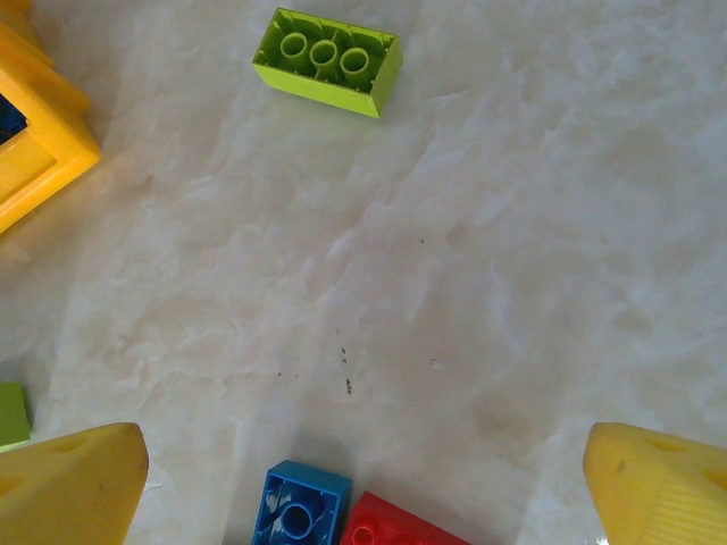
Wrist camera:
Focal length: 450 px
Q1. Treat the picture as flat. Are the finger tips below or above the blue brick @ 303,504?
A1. above

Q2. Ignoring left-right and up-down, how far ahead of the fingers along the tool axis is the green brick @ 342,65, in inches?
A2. 6.1 inches

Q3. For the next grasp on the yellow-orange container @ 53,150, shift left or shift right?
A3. left

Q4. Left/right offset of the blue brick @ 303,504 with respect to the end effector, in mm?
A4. left by 24 millimeters

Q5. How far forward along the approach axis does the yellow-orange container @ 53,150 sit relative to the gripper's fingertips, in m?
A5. 0.146 meters

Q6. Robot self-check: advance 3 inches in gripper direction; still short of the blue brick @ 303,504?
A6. no

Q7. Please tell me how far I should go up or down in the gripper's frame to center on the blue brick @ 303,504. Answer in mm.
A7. down by 84 millimeters

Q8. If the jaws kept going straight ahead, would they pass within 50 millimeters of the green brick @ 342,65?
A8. no

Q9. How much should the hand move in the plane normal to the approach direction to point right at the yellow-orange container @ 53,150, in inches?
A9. left by 5.7 inches and up by 1.4 inches

